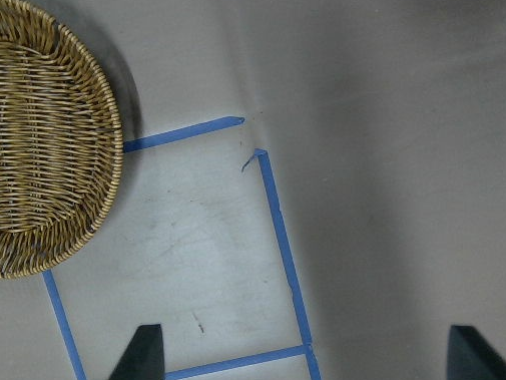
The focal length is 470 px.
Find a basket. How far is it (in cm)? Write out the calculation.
Position in the image: (34, 144)
Opposite edges: (29, 3), (29, 275)
Size in pixels = 275 - 3 = 272 px
Real size ~ 23.2 cm
Depth = focal length * real size / size in pixels = 470 * 23.2 / 272 = 40.1 cm
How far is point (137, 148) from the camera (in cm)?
43.6
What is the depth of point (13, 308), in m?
0.470
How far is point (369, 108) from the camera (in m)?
0.422
